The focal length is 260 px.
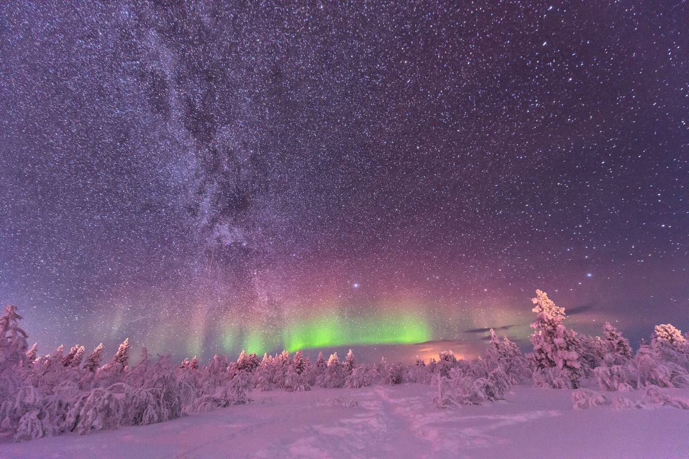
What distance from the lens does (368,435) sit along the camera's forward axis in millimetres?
6777

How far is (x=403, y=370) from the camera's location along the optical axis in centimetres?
2620

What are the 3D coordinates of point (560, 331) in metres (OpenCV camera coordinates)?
(12.37, 5.88, 15.02)

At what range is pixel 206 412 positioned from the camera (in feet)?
35.2

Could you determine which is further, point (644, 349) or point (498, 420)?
point (644, 349)

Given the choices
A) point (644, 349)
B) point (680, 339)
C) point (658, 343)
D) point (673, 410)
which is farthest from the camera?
point (680, 339)

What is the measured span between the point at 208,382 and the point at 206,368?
13.9m

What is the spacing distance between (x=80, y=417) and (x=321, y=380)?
23143 millimetres

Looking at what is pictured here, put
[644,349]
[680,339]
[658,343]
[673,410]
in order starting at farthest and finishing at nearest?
[680,339], [658,343], [644,349], [673,410]

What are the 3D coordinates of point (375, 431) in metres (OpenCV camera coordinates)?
(0.84, 5.55, 7.18)

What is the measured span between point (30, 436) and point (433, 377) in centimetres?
1986

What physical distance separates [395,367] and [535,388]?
13621mm

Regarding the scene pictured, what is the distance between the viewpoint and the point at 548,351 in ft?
50.4

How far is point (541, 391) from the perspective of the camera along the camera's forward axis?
1293cm

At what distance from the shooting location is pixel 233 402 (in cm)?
1265

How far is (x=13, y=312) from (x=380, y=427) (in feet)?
35.4

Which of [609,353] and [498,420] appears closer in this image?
[498,420]

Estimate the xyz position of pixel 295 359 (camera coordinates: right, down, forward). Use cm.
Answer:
(-681, 1804, 3631)

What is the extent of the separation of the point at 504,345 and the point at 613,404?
22344 millimetres

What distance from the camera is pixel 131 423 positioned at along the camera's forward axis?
26.0ft

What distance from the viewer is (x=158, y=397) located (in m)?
8.78

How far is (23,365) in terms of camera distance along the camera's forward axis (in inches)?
272

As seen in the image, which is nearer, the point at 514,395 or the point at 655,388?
the point at 655,388
